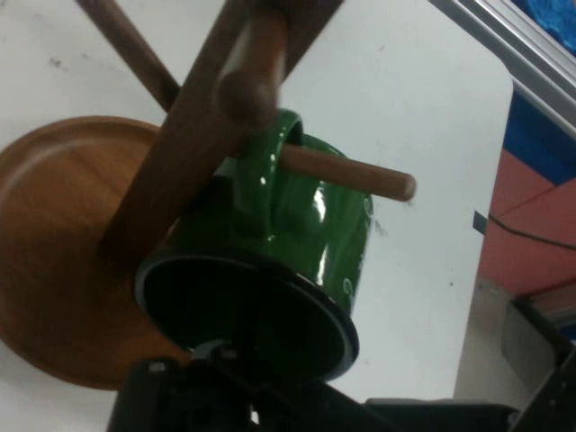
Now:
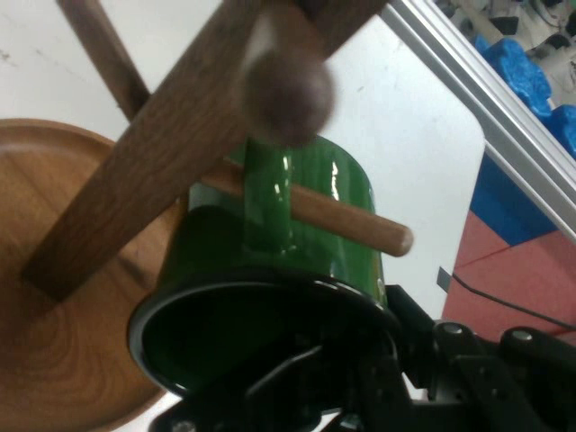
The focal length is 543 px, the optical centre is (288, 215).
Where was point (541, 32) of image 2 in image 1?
out of view
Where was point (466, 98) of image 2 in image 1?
[494, 41]
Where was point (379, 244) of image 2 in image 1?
[387, 191]
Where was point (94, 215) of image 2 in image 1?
[153, 192]
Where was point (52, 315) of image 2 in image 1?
[127, 282]
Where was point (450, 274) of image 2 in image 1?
[486, 217]
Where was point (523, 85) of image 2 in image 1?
[552, 20]
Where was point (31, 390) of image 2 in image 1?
[118, 344]
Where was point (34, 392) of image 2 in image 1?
[121, 346]
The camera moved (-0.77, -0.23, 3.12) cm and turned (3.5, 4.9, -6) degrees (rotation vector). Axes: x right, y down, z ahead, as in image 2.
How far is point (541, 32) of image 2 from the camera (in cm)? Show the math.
Match in image 1: out of view, so can't triangulate
Depth: about 192.7 cm
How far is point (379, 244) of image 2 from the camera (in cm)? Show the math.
Match in image 1: (387, 191)
Lens distortion: small
Corrected for the turn = (387, 191) rotated by (-3.5, -4.9, 6) degrees = (340, 232)
Parallax in x = 340 - 379 = -39 px
Pixels from centre = 340 - 288 = 52 px
Depth = (focal length * move right - pixels from centre * move ahead) / parallax = (543 * (-0.77) - 52 * 3.12) / (-39) = (-418.11 - 162.24) / (-39) = -580.35 / (-39) = 14.9 cm
